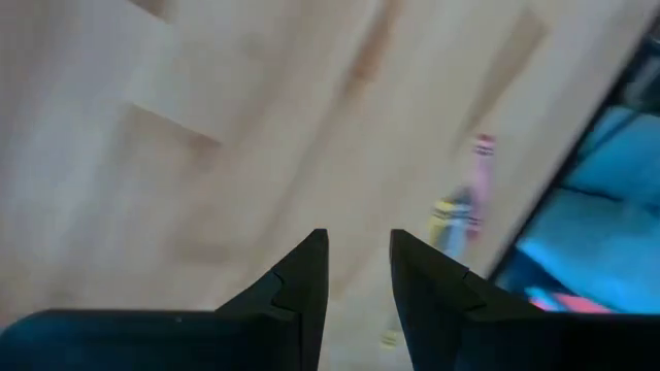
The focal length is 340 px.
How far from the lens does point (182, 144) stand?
17.0 centimetres

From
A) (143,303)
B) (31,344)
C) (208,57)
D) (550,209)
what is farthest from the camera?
(550,209)

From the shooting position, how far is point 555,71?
25.5cm

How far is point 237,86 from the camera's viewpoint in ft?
0.558

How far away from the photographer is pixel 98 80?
0.146 metres

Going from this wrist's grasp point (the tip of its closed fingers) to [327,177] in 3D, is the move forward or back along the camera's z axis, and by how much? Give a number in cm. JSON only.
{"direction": "forward", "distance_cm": 10.1}

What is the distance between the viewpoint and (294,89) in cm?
18.2

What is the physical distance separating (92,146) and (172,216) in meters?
0.051

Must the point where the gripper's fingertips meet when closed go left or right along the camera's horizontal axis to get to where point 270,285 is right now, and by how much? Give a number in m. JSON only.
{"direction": "left", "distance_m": 0.022}

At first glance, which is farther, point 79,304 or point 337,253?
point 337,253

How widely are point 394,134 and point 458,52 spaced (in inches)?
2.63

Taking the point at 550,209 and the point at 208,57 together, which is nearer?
the point at 208,57

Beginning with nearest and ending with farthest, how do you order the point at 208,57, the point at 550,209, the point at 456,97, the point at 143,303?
the point at 208,57 → the point at 143,303 → the point at 456,97 → the point at 550,209

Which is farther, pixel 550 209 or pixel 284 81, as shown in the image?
pixel 550 209

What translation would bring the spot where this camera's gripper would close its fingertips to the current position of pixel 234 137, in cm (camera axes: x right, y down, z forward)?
(-6.2, -4.6, 6.9)

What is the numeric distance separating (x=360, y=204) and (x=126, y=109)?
5.71 inches

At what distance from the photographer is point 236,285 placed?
21.3cm

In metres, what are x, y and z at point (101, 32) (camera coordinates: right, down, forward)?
(-0.098, -0.066, 0.141)

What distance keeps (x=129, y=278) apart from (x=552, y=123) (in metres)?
0.327

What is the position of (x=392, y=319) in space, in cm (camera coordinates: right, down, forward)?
(5.2, 11.4, 28.8)

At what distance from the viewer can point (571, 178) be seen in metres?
0.313

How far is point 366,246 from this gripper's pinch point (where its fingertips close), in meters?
0.138

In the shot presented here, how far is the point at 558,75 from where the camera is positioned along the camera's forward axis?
10.15 inches

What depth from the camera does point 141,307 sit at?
7.61 inches

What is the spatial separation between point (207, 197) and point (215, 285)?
60 millimetres

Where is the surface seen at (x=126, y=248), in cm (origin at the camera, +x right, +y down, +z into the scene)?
(-11.0, 3.2, 17.7)

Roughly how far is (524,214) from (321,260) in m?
0.289
